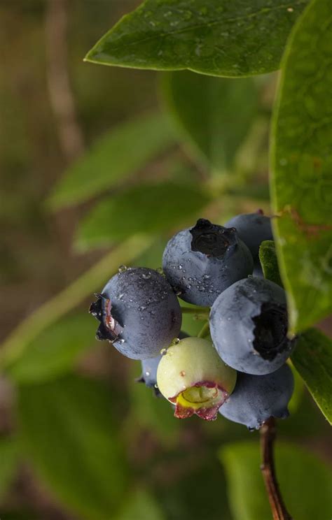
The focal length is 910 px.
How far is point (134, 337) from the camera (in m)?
0.135
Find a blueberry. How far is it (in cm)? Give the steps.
Location: (251, 326)
Opposite edges: (245, 279), (258, 374)
Apparent span = √((258 - 245)² + (374 - 279)²) = 96 px
Physical span ≈ 1.4 cm
Distance = focal length · physical span / apparent span = 910 · 1.4 / 96 = 13.3 cm
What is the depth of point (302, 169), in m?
0.121
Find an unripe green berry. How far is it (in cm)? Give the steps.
Location: (195, 378)
Opposite edges: (176, 343), (216, 418)
Apparent span = √((216 - 176)² + (418 - 343)²) = 85 px
Physical span ≈ 1.3 cm
Distance = focal length · physical span / apparent span = 910 · 1.3 / 85 = 13.9 cm
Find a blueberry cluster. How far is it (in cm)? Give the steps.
Location: (226, 333)
Opposite edges: (165, 249), (262, 423)
Apparent span = √((262 - 165)² + (423 - 249)²) = 199 px
Physical span ≈ 3.0 cm
Distance = focal length · physical span / apparent span = 910 · 3.0 / 199 = 13.7 cm
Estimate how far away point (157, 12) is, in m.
0.142
